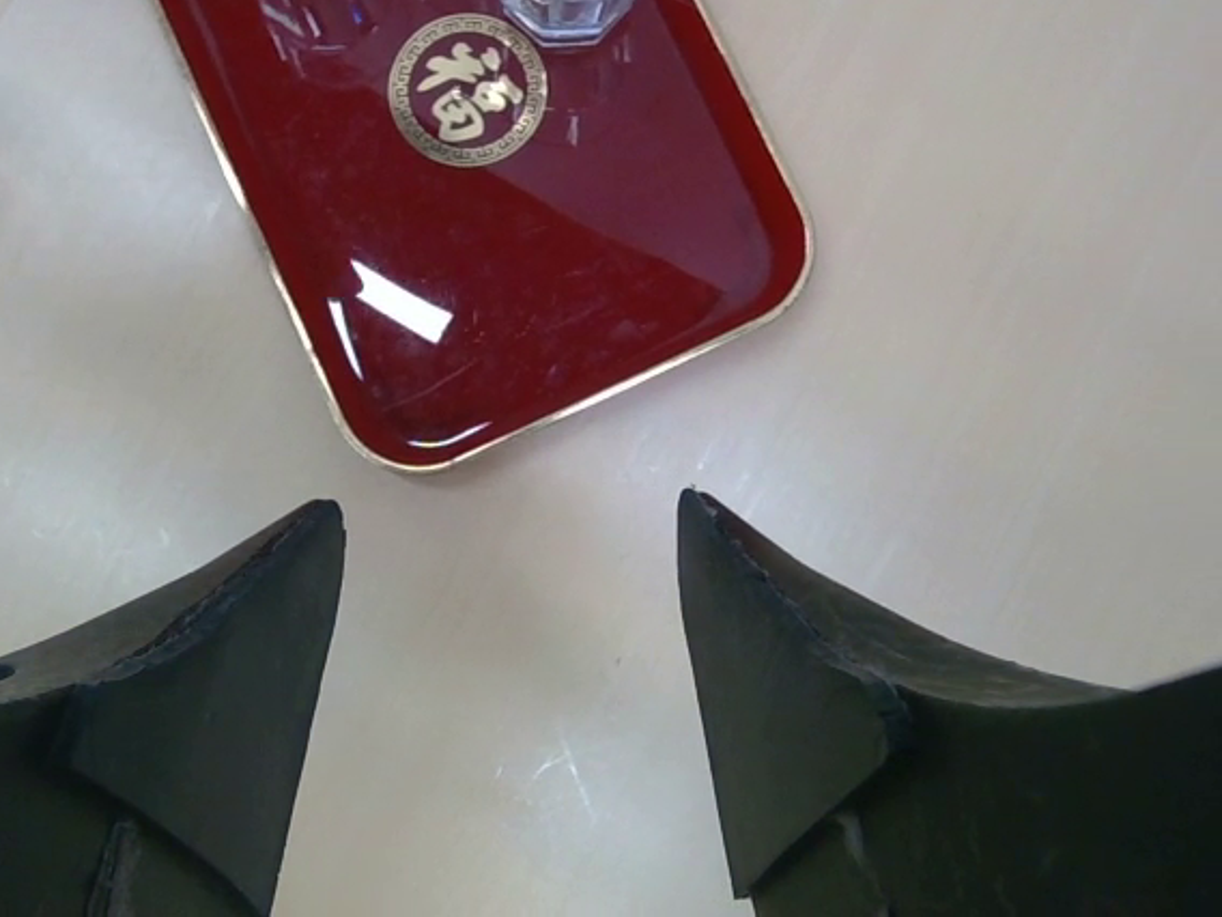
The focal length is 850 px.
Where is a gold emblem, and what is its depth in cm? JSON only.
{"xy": [470, 78], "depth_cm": 29.7}
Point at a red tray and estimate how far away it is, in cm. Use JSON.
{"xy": [498, 265], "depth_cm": 29.3}
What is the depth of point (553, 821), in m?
0.28
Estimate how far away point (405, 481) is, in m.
0.29
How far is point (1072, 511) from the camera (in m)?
0.29
